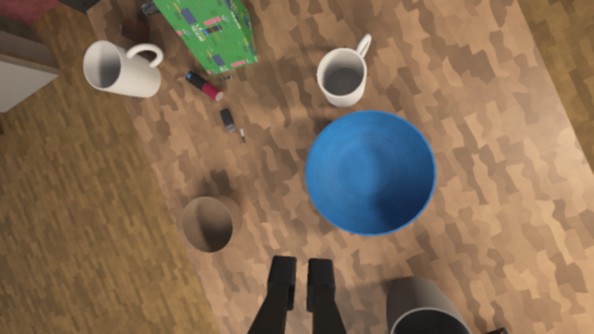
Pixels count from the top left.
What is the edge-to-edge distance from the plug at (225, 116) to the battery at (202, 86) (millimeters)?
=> 18 mm
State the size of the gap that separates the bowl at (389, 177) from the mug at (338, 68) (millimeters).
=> 18 mm
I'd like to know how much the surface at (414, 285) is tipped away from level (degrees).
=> 85°
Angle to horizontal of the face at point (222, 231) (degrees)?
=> 0°
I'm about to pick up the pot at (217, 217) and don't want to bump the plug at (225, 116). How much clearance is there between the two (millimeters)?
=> 115 mm
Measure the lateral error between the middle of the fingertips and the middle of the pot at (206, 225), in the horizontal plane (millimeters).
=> 244 mm
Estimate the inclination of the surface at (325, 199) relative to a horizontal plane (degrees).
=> 54°
